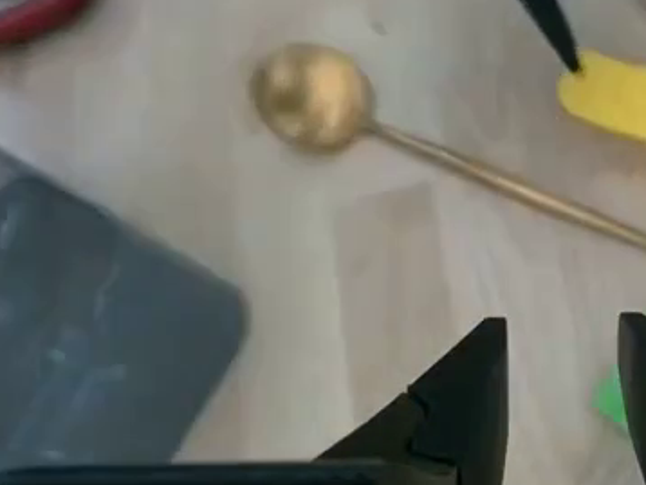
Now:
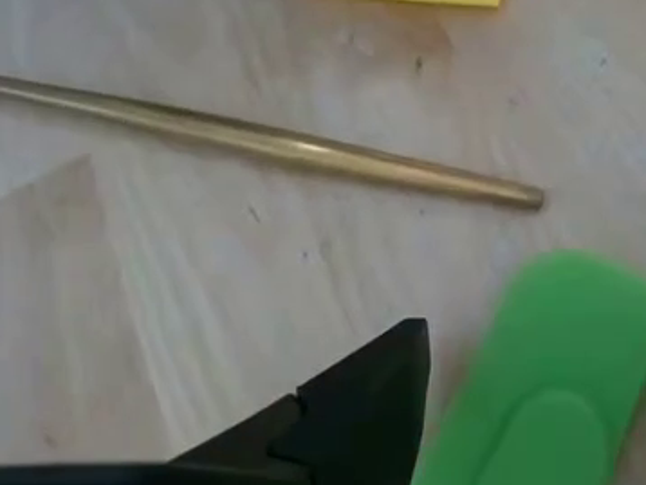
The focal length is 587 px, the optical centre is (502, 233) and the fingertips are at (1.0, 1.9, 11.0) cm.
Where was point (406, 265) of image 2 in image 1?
[607, 283]
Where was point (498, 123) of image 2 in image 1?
out of view
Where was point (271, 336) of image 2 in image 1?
[528, 306]
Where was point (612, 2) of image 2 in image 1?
out of view
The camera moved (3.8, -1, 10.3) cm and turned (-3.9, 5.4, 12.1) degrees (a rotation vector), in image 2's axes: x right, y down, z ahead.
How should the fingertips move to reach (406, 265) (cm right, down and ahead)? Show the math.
Match in image 1: (607, 283)
Lens distortion: small
With the camera's turn undone = (607, 283) rotated by (3.9, -5.4, -12.1) degrees = (555, 226)
Parallax in x = 555 - 406 = 149 px
Pixels from centre = 555 - 502 = 53 px
Depth = (focal length * move right - pixels from centre * move ahead) / parallax = (587 * 3.8 - 53 * 10.3) / 149 = (2230.6 - 545.9) / 149 = 1684.7 / 149 = 11.3 cm
Right of the camera = (x - centre x) * depth / focal length = (406 - 502) * 11.3 / 587 = -1.8 cm
Down from the camera = (y - centre y) * depth / focal length = (265 - 233) * 11.3 / 587 = 0.6 cm
Offset = (right, down, depth) - fingertips = (-1.8, 0.6, 11.3) - (1.0, 1.9, 11.0) = (-2.8, -1.3, 0.3) cm
Between the fingers? maybe
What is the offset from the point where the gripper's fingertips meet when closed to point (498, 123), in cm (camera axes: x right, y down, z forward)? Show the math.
Match in image 1: out of view, so can't triangulate
Depth by eye ≈ 11.8 cm
Right of the camera = (x - centre x) * depth / focal length = (498 - 502) * 11.8 / 587 = -0.1 cm
Down from the camera = (y - centre y) * depth / focal length = (123 - 233) * 11.8 / 587 = -2.2 cm
Offset = (right, down, depth) - fingertips = (-0.1, -2.2, 11.8) - (1.0, 1.9, 11.0) = (-1.1, -4.1, 0.8) cm
Between the fingers? no
